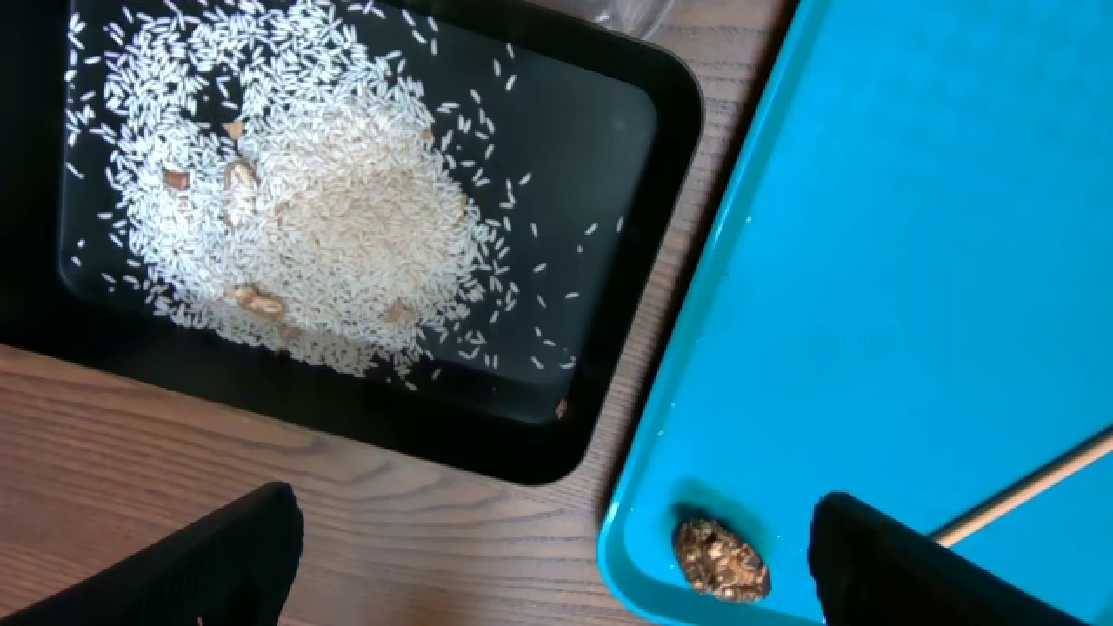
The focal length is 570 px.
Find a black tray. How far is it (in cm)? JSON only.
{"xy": [600, 119], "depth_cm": 24.0}
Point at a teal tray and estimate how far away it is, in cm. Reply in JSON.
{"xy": [887, 372], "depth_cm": 27.5}
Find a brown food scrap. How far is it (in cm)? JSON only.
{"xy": [724, 567], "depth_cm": 27.6}
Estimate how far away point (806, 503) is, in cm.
29.7
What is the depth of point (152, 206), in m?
0.251
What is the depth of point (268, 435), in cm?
29.0
